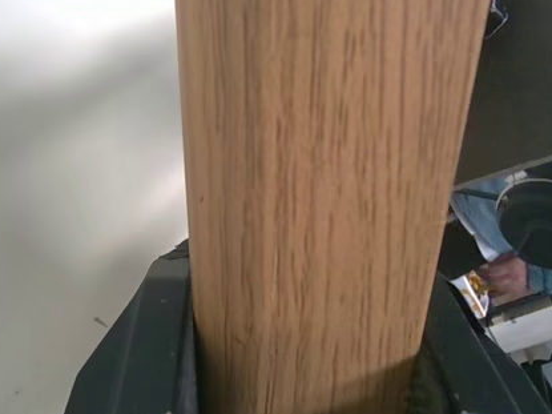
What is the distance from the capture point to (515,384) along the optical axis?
62 millimetres

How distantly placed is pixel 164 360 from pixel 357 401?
0.084ft

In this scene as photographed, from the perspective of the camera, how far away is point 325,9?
5.4cm

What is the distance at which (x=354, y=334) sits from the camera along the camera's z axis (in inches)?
2.51

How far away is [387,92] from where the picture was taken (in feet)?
0.186

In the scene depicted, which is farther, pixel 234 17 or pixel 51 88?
pixel 51 88

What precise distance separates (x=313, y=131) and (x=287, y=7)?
0.042ft

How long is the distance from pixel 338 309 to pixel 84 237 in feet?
0.593

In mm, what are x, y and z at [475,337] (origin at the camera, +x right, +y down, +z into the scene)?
(25, 17, 68)

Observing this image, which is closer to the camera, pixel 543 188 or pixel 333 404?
pixel 333 404

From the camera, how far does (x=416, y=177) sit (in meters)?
0.060

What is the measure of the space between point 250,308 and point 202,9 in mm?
34

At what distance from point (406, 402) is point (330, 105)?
0.132 feet

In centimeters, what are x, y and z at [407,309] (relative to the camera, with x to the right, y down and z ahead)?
(1.6, 1.2, 6.4)

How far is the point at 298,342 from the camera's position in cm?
6.3

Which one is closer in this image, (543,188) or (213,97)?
(213,97)

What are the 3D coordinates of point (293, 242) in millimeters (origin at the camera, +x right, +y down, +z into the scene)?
(2, 4, 59)

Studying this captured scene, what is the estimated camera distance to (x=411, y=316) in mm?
65

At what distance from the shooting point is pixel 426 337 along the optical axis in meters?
0.068

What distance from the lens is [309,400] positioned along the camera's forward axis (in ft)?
0.217
